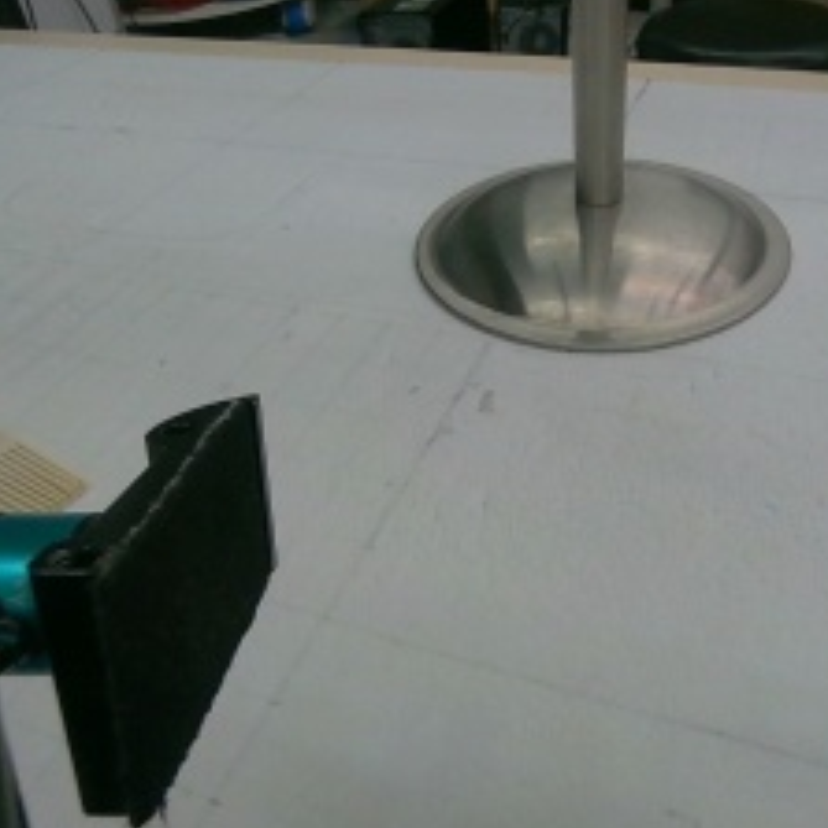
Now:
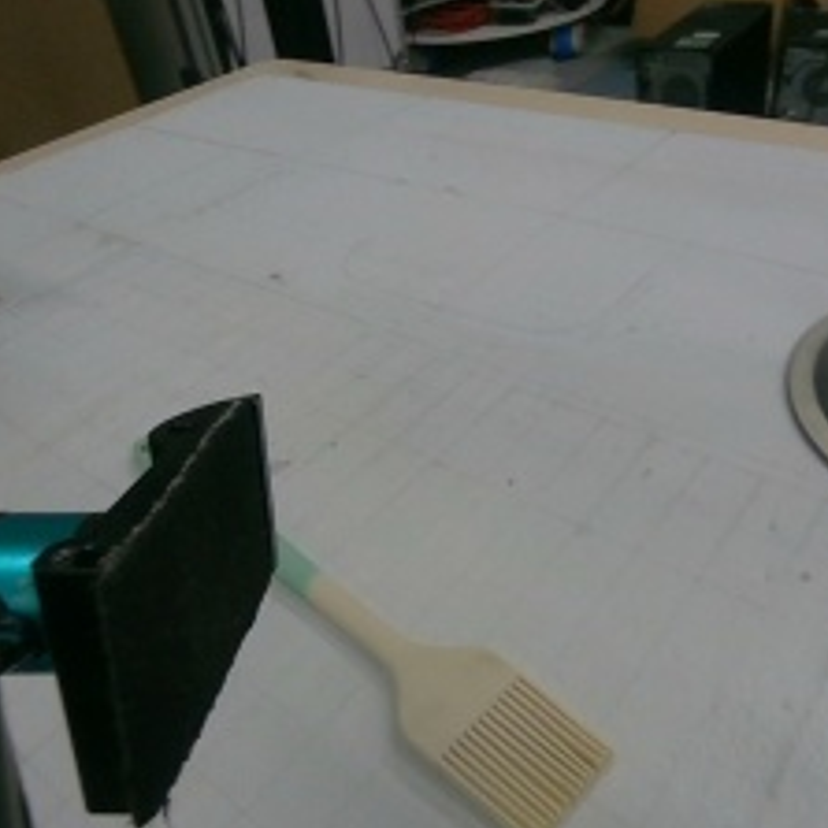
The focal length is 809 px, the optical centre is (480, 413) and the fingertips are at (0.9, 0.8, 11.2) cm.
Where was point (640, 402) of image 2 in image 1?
[287, 282]
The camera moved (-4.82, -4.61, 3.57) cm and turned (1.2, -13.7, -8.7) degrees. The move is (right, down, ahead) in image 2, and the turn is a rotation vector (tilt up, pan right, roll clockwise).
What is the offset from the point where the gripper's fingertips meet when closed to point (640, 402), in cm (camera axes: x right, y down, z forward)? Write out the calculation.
Same point in image 1: (287, 282)
Lens distortion: small
Without the rotation = (287, 282) rotated by (-1.2, 13.7, 8.7) degrees = (504, 290)
Shift in x = 504 - 640 = -136 px
Pixels from centre = 504 - 480 = 24 px
Depth = (focal length * move right - pixels from centre * move ahead) / shift = (809 * (-4.82) - 24 * 3.57) / (-136) = (-3899.38 - 85.68) / (-136) = -3985.06 / (-136) = 29.3 cm
Right of the camera = (x - centre x) * depth / focal length = (640 - 480) * 29.3 / 809 = 5.8 cm
Down from the camera = (y - centre y) * depth / focal length = (402 - 413) * 29.3 / 809 = -0.4 cm
Offset = (right, down, depth) - fingertips = (5.8, -0.4, 29.3) - (0.9, 0.8, 11.2) = (4.9, -1.2, 18.1) cm
Between the fingers? no
